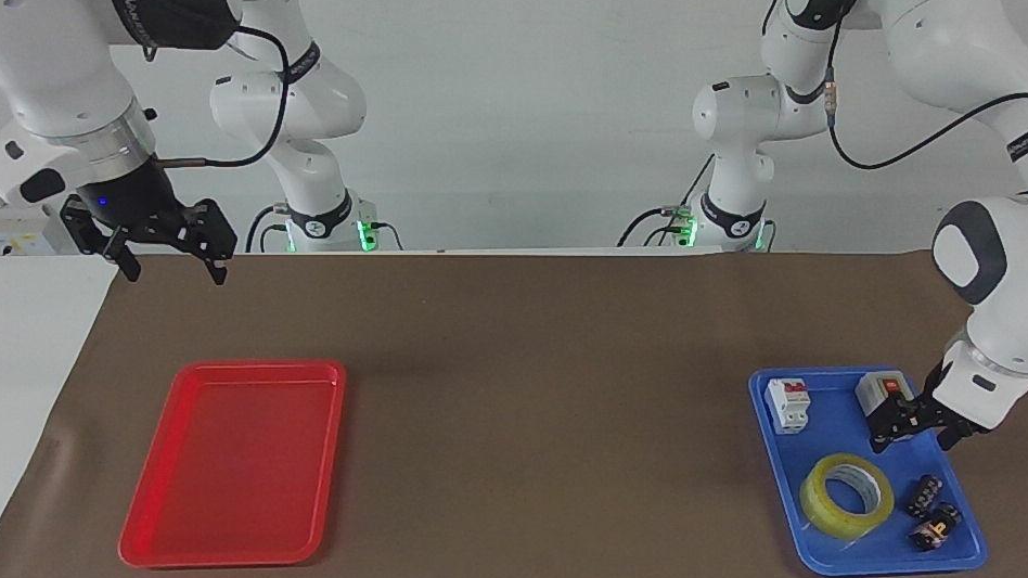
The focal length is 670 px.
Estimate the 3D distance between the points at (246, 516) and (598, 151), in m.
1.321
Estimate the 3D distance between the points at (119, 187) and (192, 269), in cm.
68.9
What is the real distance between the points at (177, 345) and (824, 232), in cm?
182.0
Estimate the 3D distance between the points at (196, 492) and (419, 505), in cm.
31.8
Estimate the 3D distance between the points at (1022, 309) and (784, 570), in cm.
44.3
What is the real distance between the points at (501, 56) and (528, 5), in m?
0.128
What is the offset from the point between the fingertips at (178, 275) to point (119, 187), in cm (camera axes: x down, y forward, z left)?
-5.2, -15.0, -2.9
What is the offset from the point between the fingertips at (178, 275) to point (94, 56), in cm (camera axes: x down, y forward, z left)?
-12.7, -22.6, -5.8
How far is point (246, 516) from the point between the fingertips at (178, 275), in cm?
36.8
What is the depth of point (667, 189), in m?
1.911
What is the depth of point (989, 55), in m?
0.682
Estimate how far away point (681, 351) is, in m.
1.123
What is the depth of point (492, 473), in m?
0.981
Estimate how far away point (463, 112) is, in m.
1.686
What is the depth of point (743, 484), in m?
0.977
